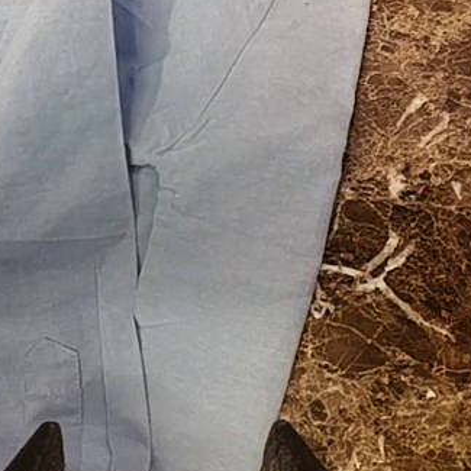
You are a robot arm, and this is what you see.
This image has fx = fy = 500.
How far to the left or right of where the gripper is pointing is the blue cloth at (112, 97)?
Probably 0.030 m left.
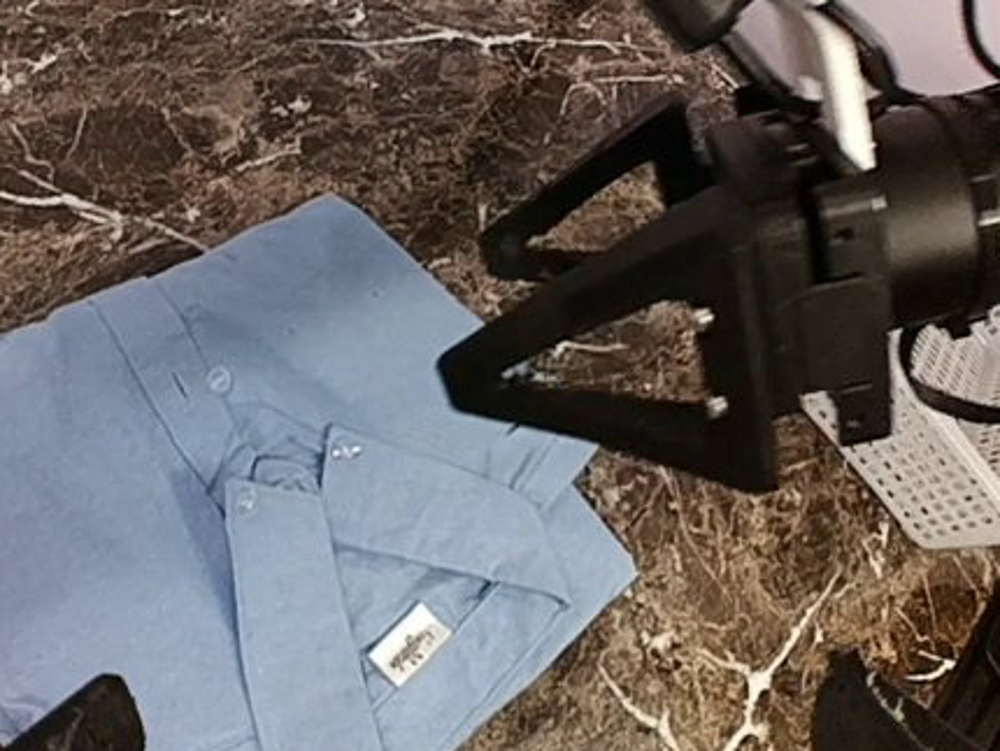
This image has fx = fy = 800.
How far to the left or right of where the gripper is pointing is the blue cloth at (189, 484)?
Probably 0.112 m left.
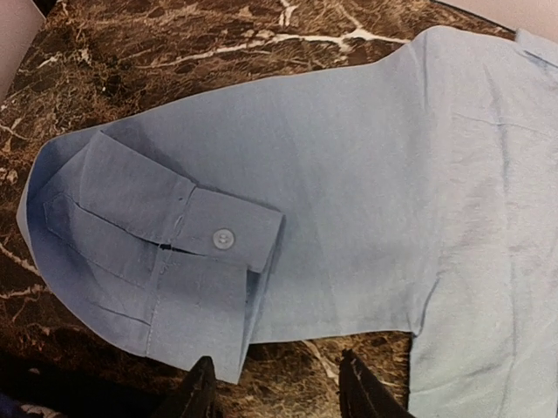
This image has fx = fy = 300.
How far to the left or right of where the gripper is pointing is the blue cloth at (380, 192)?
Probably 0.068 m right.
